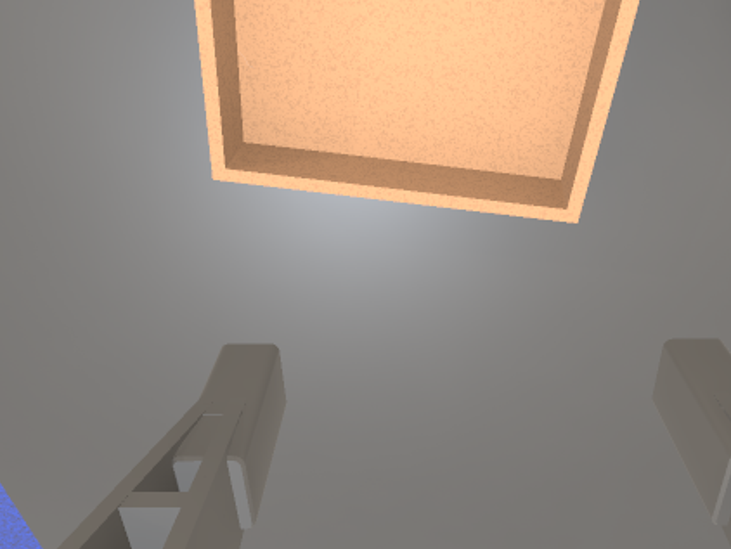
What's the depth of the spot at (272,92) in this frame?
A: 113 millimetres
B: 212 millimetres
C: 751 millimetres
D: 399 millimetres
Answer: B
How far is the spot at (409,451) from where the picture was taken?
A: 443 millimetres
B: 303 millimetres
C: 649 millimetres
Answer: B
how far away is the spot at (129,283) from the camera in this shot
A: 63 millimetres
B: 130 millimetres
C: 269 millimetres
D: 31 millimetres
Answer: C
